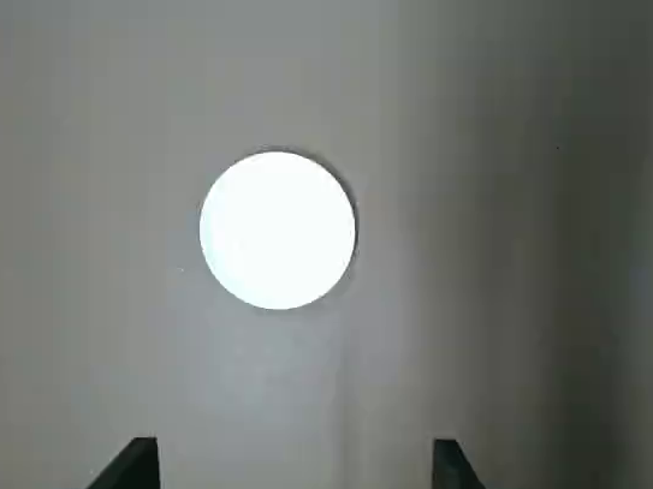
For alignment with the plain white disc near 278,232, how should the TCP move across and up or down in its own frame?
left: 0.053 m, then up: 0.074 m
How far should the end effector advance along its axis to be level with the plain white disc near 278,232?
~0.422 m
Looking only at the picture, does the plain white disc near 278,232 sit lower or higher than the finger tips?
higher
